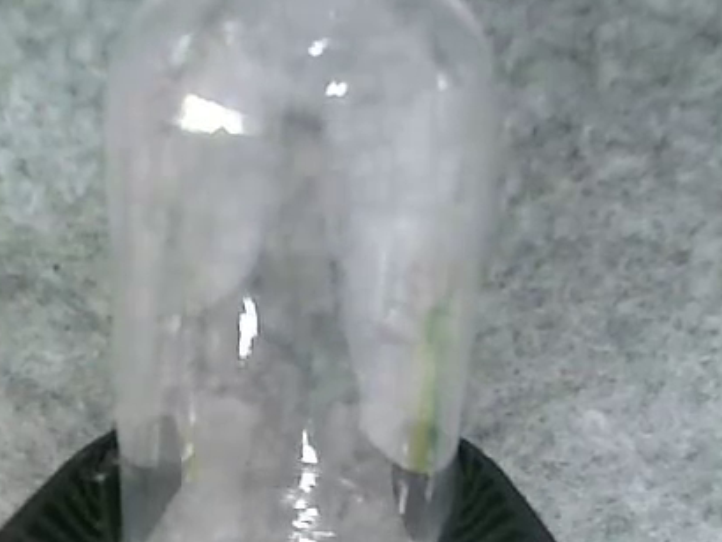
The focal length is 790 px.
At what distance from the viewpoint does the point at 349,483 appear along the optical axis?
0.386 ft

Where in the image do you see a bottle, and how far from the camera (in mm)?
(303, 212), 104 mm

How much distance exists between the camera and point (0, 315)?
113mm

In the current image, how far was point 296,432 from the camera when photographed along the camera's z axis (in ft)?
0.376

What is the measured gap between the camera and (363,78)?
0.101 m

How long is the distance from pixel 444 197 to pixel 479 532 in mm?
44

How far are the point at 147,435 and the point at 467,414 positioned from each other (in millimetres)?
50

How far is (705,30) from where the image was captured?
0.111 metres

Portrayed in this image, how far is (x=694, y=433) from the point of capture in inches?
5.16

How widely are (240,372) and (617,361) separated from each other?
0.192 feet

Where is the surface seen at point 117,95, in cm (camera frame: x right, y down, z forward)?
(-3.2, -2.3, 10.4)

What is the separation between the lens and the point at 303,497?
0.118 metres

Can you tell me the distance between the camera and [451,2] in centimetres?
10.5

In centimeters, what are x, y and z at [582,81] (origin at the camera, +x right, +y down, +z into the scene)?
(3.0, -2.5, 11.1)
